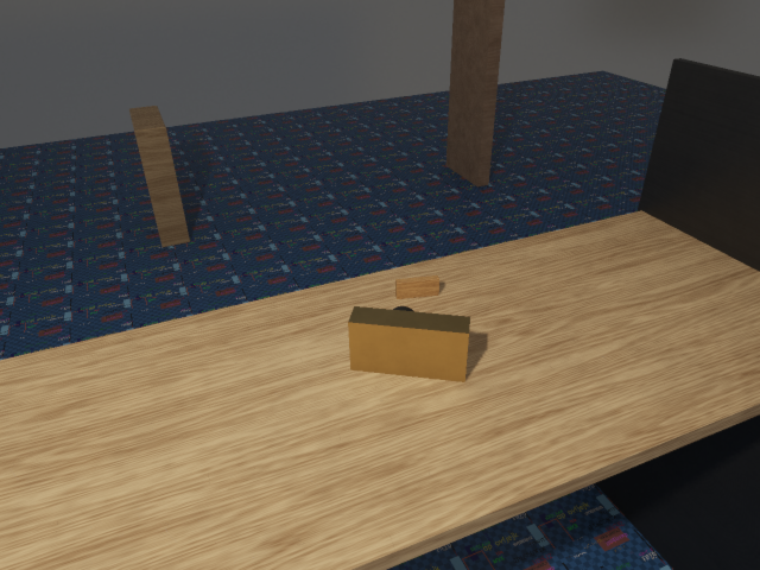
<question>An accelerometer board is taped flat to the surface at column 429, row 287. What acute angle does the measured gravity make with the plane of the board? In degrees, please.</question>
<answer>0</answer>
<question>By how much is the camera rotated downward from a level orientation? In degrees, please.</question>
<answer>32</answer>
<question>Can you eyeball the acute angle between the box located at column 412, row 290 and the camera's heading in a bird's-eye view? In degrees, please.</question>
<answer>81</answer>
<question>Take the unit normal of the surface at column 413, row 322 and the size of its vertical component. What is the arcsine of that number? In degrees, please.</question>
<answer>89</answer>
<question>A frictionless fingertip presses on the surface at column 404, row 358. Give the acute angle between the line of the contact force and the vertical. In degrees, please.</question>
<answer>90</answer>
